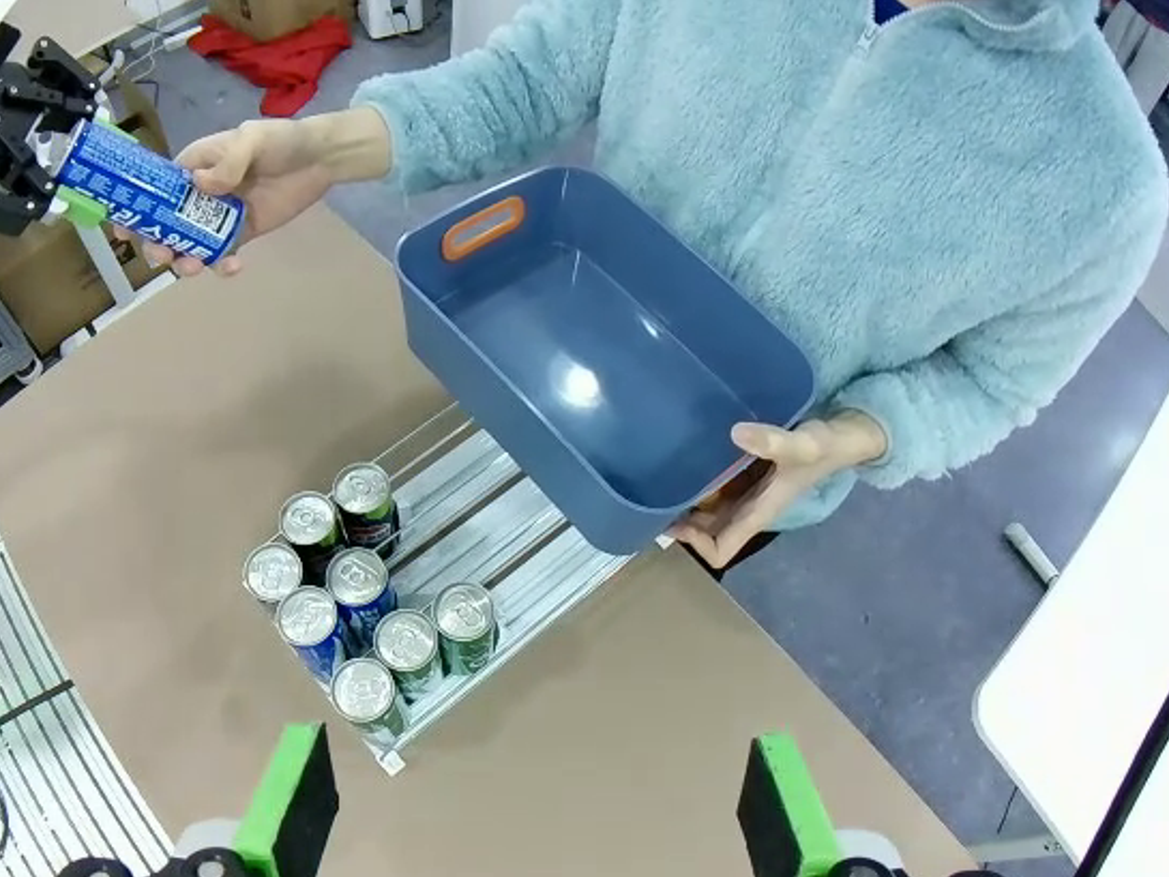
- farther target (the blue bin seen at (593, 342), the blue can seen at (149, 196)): The blue bin
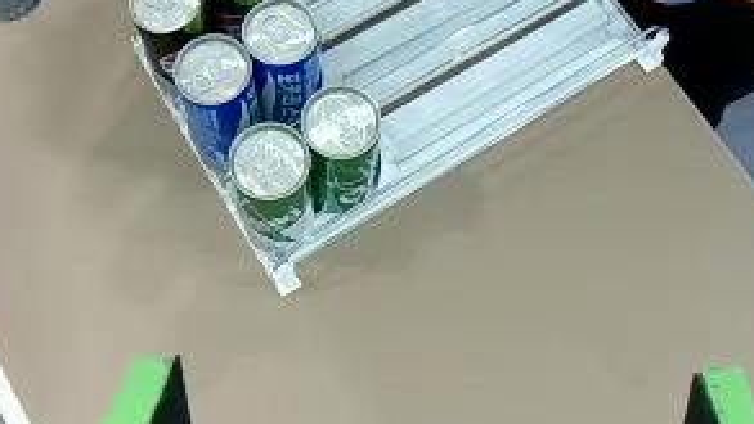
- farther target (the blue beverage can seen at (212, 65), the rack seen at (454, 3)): The rack
